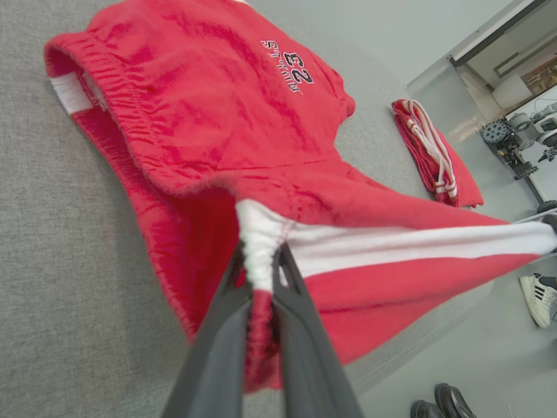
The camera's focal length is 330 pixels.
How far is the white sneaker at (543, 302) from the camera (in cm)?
186.1
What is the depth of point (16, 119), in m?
0.157
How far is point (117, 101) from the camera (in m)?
0.155
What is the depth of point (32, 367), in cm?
13.1
